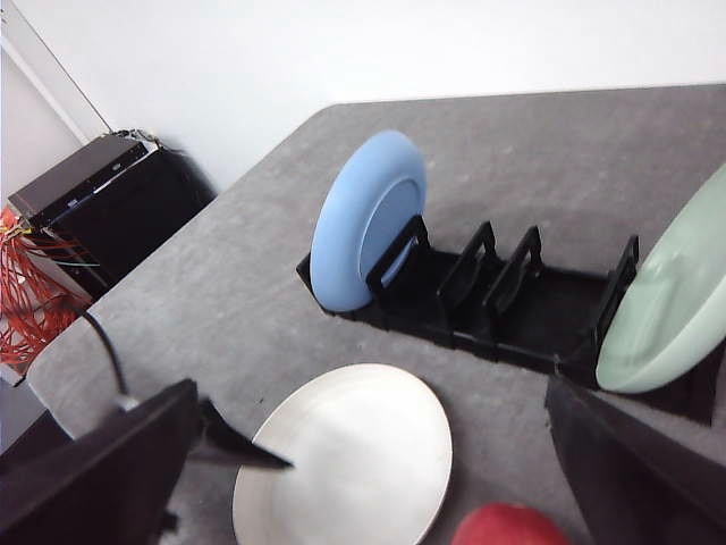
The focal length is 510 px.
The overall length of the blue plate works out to 0.18 m.
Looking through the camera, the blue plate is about 0.48 m away.
